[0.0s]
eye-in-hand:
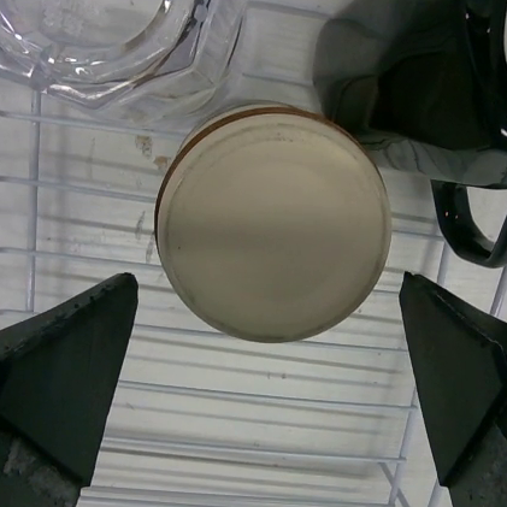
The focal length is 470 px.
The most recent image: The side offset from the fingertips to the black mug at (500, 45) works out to 2.0 inches right.
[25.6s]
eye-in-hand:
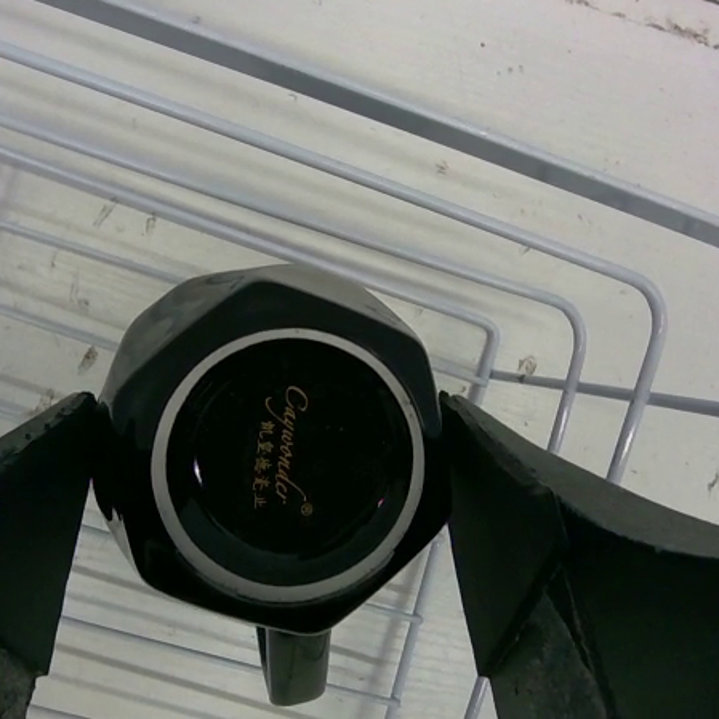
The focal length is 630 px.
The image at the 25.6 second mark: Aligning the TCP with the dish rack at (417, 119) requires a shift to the right.
